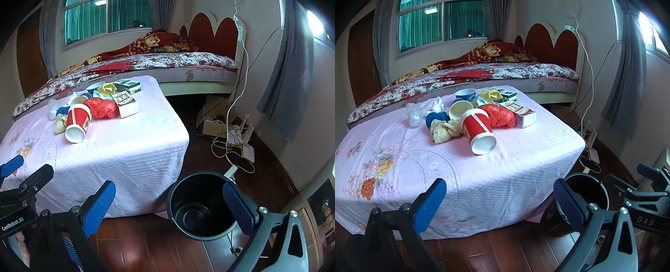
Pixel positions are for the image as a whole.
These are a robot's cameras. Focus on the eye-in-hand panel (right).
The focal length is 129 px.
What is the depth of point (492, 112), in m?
0.291
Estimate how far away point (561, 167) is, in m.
0.287
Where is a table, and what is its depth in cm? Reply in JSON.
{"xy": [523, 150], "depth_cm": 26.3}
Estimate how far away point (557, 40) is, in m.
0.882
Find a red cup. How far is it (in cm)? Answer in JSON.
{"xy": [479, 131], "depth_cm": 23.1}
